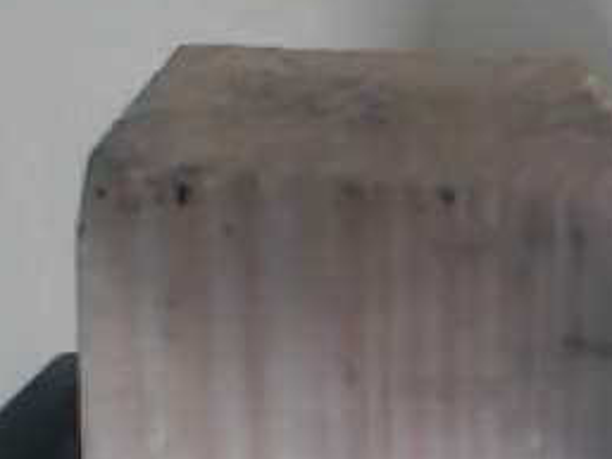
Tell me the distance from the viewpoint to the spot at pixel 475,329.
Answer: 0.091 m
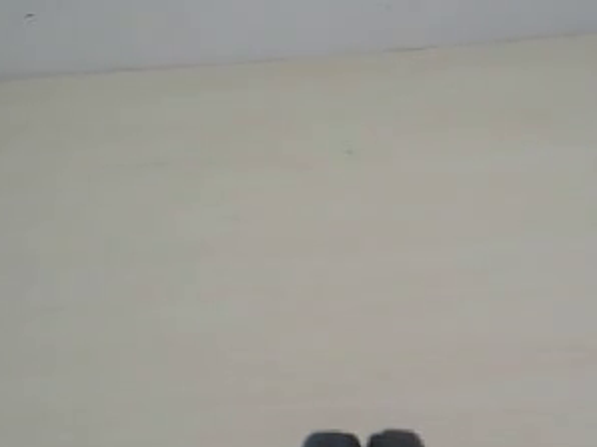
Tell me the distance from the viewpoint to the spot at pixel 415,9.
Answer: 0.669 m
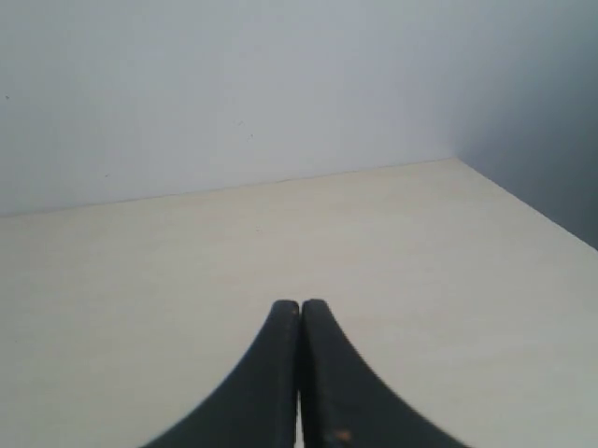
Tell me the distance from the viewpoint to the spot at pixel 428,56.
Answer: 0.646 m
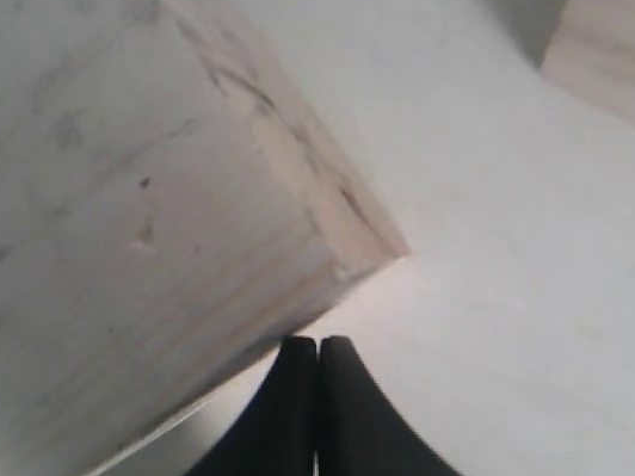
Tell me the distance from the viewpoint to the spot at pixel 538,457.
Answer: 0.149 m
